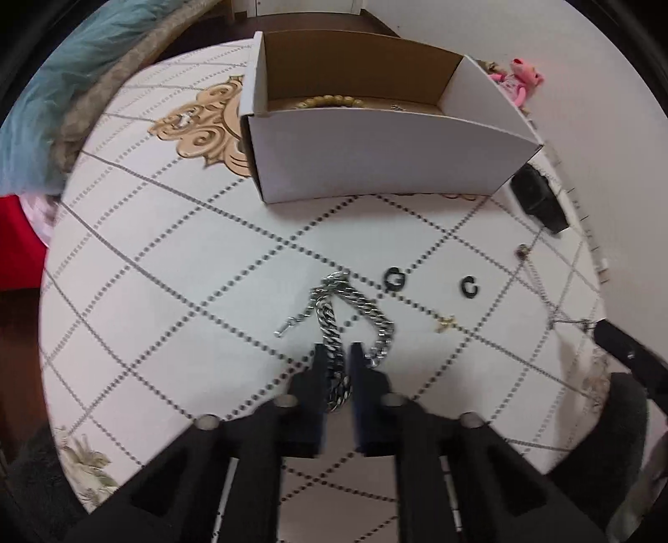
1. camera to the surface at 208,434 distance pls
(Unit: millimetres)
roughly 61 millimetres
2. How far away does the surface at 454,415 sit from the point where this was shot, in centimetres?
roughly 13.0 centimetres
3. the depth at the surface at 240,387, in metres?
roughly 0.121 metres
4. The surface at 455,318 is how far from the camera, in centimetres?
roughly 14.6 centimetres
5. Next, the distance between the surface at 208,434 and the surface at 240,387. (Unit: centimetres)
roughly 6.2 centimetres
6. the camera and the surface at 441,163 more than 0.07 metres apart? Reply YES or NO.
YES
